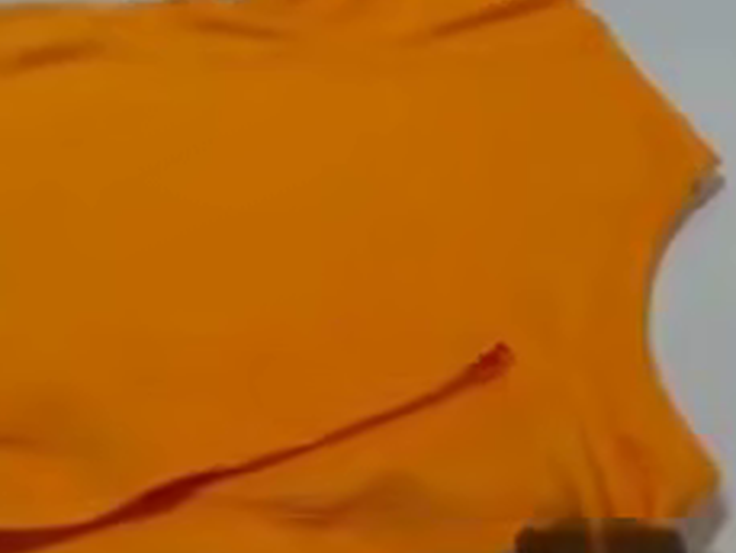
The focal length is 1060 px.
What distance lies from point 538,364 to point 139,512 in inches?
4.66

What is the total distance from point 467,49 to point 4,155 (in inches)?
7.64

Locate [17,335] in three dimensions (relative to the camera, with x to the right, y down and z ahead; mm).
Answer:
(-111, 20, 365)

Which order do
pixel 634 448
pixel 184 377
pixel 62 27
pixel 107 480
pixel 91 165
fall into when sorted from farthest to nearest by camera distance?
1. pixel 62 27
2. pixel 91 165
3. pixel 184 377
4. pixel 107 480
5. pixel 634 448

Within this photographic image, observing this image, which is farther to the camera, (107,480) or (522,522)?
(107,480)

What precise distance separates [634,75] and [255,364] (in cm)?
19.6

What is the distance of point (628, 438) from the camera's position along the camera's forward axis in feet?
0.923

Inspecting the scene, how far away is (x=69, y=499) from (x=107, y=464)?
0.014m

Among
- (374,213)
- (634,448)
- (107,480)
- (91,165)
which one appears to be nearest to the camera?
(634,448)

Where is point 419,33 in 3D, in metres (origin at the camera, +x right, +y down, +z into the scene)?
(0.024, -0.107, 0.471)

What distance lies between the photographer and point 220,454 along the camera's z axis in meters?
0.306

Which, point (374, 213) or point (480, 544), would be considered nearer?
point (480, 544)

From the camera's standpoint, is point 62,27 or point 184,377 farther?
point 62,27

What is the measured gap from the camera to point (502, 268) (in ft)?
1.133

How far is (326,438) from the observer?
11.95 inches

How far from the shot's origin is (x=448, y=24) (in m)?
0.470

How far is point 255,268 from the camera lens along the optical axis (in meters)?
0.368

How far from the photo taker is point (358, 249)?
1.207 feet

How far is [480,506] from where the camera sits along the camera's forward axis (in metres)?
0.283

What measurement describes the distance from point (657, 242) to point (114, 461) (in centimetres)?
18.1

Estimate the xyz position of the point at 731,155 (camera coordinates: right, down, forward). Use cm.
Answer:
(13.4, -4.5, 37.3)

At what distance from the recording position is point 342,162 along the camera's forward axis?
0.409 metres
